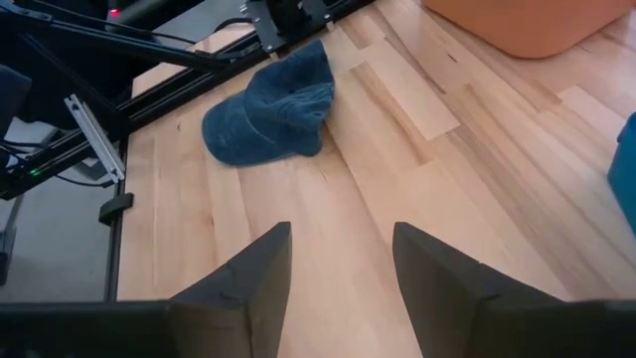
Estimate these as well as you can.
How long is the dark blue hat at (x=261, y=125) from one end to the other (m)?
It measures roughly 0.189 meters.
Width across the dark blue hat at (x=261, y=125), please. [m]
About 0.119 meters across.
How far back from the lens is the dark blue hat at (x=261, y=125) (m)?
Roughly 0.410 meters from the viewpoint.
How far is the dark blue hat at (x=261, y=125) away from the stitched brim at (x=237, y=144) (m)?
Somewhere around 0.046 meters.
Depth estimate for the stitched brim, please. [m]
Close to 0.429 meters.
